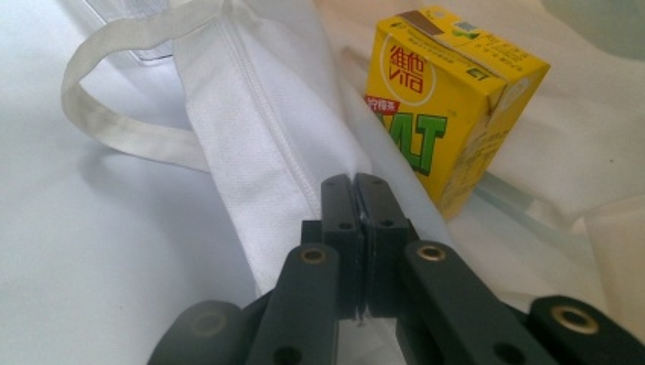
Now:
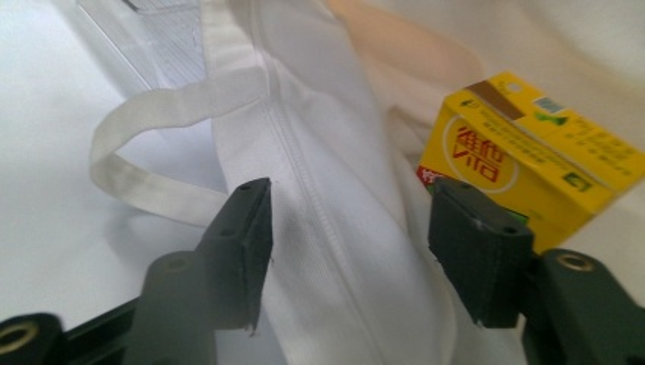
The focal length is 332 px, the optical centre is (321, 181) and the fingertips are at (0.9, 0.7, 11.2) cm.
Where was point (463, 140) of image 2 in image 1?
[395, 60]
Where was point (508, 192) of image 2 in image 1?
[431, 99]
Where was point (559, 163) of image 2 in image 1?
[465, 62]
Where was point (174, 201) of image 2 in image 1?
[145, 141]
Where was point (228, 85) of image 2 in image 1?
[187, 11]
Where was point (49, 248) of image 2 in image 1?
[24, 179]
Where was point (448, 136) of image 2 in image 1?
[383, 58]
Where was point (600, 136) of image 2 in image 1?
[503, 45]
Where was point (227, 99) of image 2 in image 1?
[186, 22]
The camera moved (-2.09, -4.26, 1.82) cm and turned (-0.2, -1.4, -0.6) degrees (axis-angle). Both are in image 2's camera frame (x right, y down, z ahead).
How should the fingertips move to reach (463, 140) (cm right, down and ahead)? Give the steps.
In image 1: (395, 60)
Lens distortion: small
Without the rotation = (395, 60) rotated by (0.2, 1.4, 0.6) degrees = (405, 59)
Shift in y = 59 - 140 = -81 px
Pixels from centre = 59 - 181 = -122 px
Depth = (focal length · move down - pixels from centre · move ahead) / shift = (332 · (-4.26) - (-122) · 1.82) / (-81) = (-1414.32 - (-222.04)) / (-81) = -1192.28 / (-81) = 14.7 cm
Right of the camera = (x - centre x) · depth / focal length = (463 - 321) · 14.7 / 332 = 6.3 cm
Down from the camera = (y - centre y) · depth / focal length = (140 - 181) · 14.7 / 332 = -1.8 cm
From the fingertips = (right, down, depth) - fingertips = (6.3, -1.8, 14.7) - (0.9, 0.7, 11.2) = (5.4, -2.5, 3.5) cm
Between the fingers? no
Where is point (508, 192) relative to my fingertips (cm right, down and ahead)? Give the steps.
In image 1: (431, 99)
Lens distortion: small
Without the rotation = (431, 99) rotated by (0.2, 1.4, 0.6) degrees = (441, 98)
Shift in y = 98 - 192 = -94 px
Pixels from centre = 98 - 181 = -83 px
Depth = (focal length · move down - pixels from centre · move ahead) / shift = (332 · (-4.26) - (-83) · 1.82) / (-94) = (-1414.32 - (-151.06)) / (-94) = -1263.26 / (-94) = 13.4 cm
Right of the camera = (x - centre x) · depth / focal length = (508 - 321) · 13.4 / 332 = 7.5 cm
Down from the camera = (y - centre y) · depth / focal length = (192 - 181) · 13.4 / 332 = 0.4 cm
From the fingertips = (right, down, depth) - fingertips = (7.5, 0.4, 13.4) - (0.9, 0.7, 11.2) = (6.6, -0.3, 2.2) cm
Between the fingers? no
